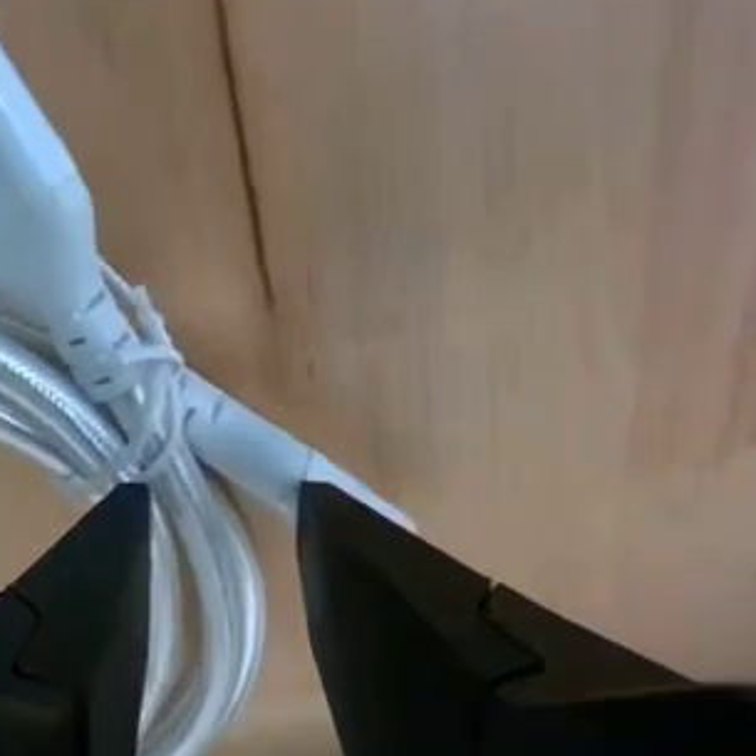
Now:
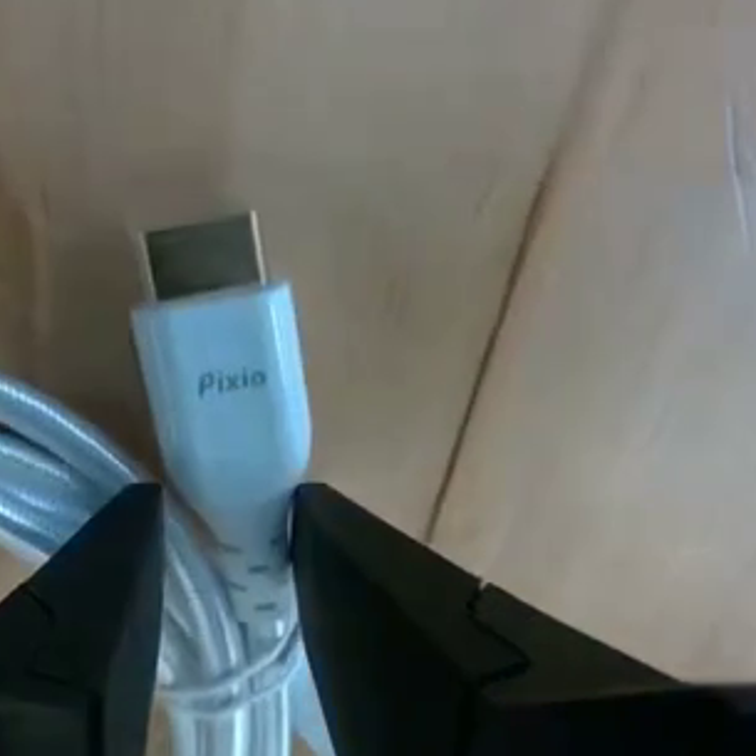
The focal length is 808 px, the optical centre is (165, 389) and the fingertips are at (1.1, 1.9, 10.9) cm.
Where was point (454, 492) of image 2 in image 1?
[269, 238]
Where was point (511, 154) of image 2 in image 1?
out of view
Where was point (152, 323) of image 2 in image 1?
out of view
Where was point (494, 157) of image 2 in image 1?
out of view
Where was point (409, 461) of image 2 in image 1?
[207, 211]
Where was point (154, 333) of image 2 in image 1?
out of view
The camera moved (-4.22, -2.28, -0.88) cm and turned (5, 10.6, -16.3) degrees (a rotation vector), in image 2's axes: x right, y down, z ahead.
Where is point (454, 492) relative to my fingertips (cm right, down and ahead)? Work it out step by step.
Same point in image 1: (269, 238)
Lens distortion: small
Corrected for the turn = (269, 238) rotated by (-5, -10.6, 16.3) degrees = (148, 324)
Disparity in x = 148 − 454 = -306 px
Pixels from centre = 148 − 165 = -17 px
Depth = (focal length × move right − pixels from centre × move ahead) / disparity = (808 × (-4.22) − (-17) × (-0.88)) / (-306) = (-3409.76 − 14.96) / (-306) = -3424.72 / (-306) = 11.2 cm
Right of the camera = (x − centre x) × depth / focal length = (454 − 165) × 11.2 / 808 = 4.0 cm
Down from the camera = (y − centre y) × depth / focal length = (492 − 389) × 11.2 / 808 = 1.4 cm
From the fingertips = (right, down, depth) − fingertips = (4.0, 1.4, 11.2) − (1.1, 1.9, 10.9) = (2.9, -0.5, 0.3) cm
If I closed now, would that point be between the fingertips? maybe
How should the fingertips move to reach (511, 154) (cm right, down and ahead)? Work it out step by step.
Same point in image 1: out of view, so can't triangulate
Depth by eye ≈ 9.2 cm
Right of the camera = (x − centre x) × depth / focal length = (511 − 165) × 9.2 / 808 = 3.9 cm
Down from the camera = (y − centre y) × depth / focal length = (154 − 389) × 9.2 / 808 = -2.7 cm
From the fingertips = (right, down, depth) − fingertips = (3.9, -2.7, 9.2) − (1.1, 1.9, 10.9) = (2.8, -4.6, -1.7) cm
If I closed now, would that point be between the fingertips? no
